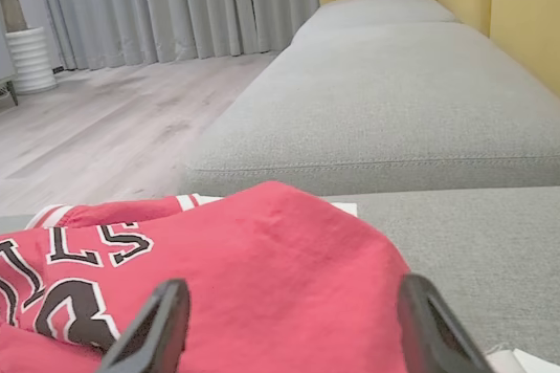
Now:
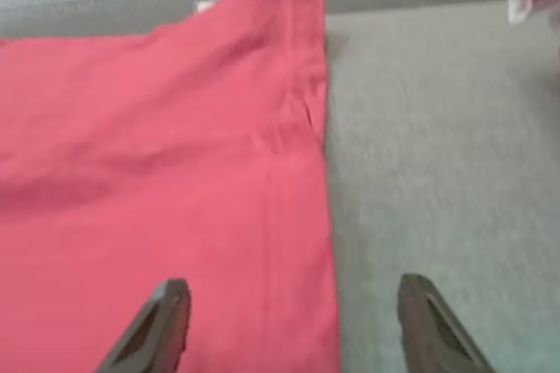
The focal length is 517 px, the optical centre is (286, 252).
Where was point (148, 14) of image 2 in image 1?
[306, 180]
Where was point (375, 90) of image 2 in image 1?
[522, 233]
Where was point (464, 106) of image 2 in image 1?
out of view
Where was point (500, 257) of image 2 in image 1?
out of view
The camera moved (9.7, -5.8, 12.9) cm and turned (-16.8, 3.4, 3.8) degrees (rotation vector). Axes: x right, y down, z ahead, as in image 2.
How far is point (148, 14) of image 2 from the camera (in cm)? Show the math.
Same point in image 1: (306, 180)
Lens distortion: small
Without the rotation = (306, 180) rotated by (16.8, -3.4, -3.8) degrees = (265, 14)
Parallax in x = 265 - 148 = 117 px
Pixels from centre = 265 - 286 = -21 px
Depth = (focal length * move right - pixels from centre * move ahead) / parallax = (517 * 9.7 - (-21) * 12.9) / 117 = (5014.9 - (-270.9)) / 117 = 5285.8 / 117 = 45.2 cm
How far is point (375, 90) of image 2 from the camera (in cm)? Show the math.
Same point in image 1: (522, 233)
Lens distortion: small
Without the rotation = (522, 233) rotated by (16.8, -3.4, -3.8) degrees = (492, 62)
Parallax in x = 492 - 375 = 117 px
Pixels from centre = 492 - 286 = 206 px
Depth = (focal length * move right - pixels from centre * move ahead) / parallax = (517 * 9.7 - 206 * 12.9) / 117 = (5014.9 - 2657.4) / 117 = 2357.5 / 117 = 20.1 cm
